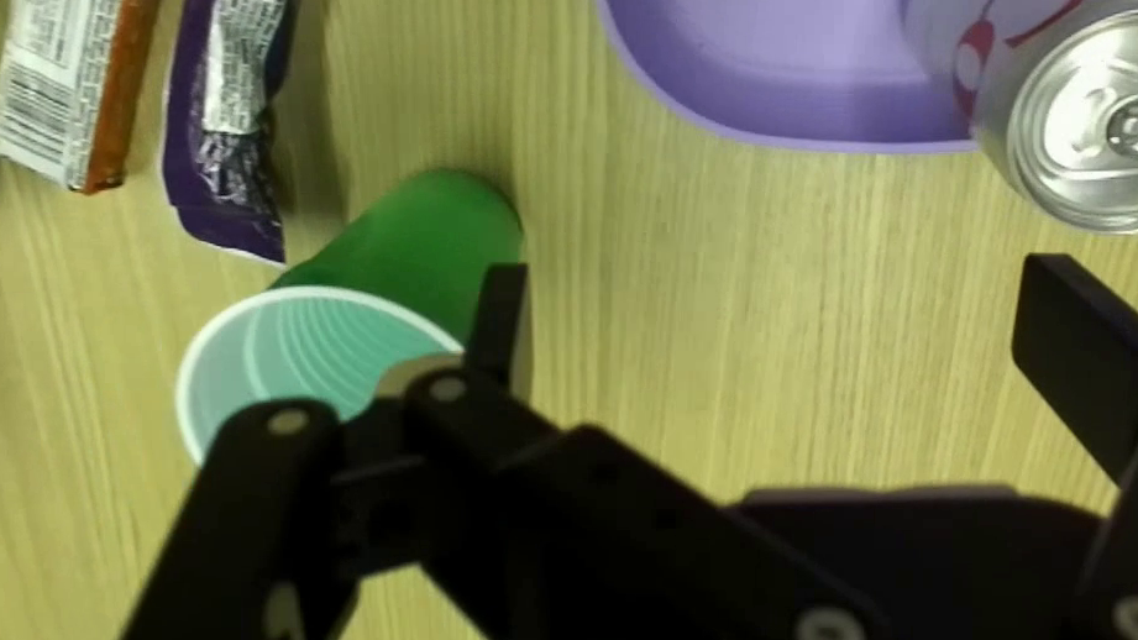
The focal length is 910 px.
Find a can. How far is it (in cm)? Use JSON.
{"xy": [1099, 71], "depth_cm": 19.0}
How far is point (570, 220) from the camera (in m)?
0.344
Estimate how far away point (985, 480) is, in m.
0.372
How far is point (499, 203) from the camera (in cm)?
33.2
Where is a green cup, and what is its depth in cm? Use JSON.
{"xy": [402, 247], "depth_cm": 26.1}
